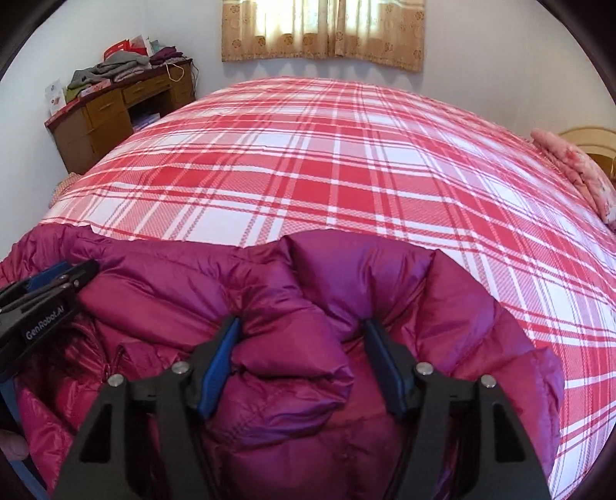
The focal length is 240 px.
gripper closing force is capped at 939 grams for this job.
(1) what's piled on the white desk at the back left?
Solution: the desk is brown, not white; clothes are piled on it.
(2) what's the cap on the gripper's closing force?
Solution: the closing force is capped at 939 grams.
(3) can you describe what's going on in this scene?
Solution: two black gripper fingers with blue inner pads are at a shiny purple puffy garment on a bed with a red and white plaid sheet. behind the bed there's a desk with a pile of clothes on it and a curtained window in a pale wall.
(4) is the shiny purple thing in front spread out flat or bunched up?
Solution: it's bunched up, with lots of creases and folds.
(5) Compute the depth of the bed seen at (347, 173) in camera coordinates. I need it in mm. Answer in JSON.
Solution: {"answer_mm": 214}
